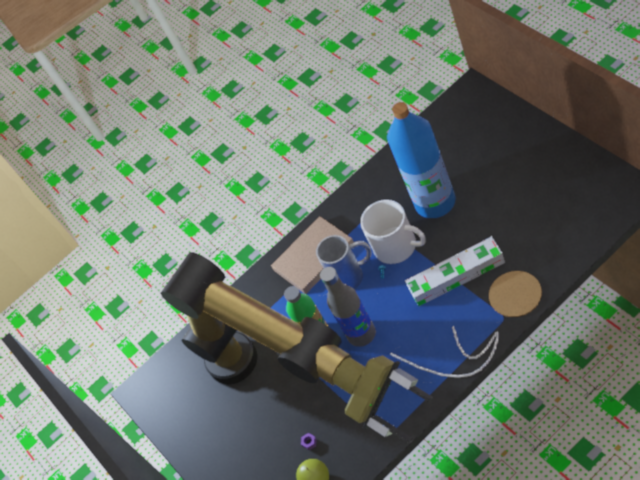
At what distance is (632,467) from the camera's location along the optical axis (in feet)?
8.501

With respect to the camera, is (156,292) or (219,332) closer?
(219,332)

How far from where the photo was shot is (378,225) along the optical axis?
235.0 centimetres

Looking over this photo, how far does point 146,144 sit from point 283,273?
4.675 ft

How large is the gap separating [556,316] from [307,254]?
81.2 centimetres

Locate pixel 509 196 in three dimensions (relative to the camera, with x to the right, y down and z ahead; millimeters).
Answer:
(393, -90, 2331)

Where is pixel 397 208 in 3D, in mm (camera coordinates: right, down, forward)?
(158, -64, 2297)

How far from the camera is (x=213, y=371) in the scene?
227.0cm

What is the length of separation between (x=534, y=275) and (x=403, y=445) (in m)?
0.427

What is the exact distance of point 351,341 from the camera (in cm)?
223.0

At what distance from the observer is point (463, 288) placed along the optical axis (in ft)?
7.352

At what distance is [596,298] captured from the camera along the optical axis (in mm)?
2857

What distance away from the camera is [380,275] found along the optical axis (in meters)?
2.308

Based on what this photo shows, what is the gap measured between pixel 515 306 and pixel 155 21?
7.319ft

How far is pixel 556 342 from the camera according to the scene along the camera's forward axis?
2.823 m

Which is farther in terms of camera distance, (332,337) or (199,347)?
(199,347)

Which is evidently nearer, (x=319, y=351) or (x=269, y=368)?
(x=319, y=351)

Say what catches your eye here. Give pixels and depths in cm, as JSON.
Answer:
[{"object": "bottle", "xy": [348, 309], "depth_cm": 212.7}]
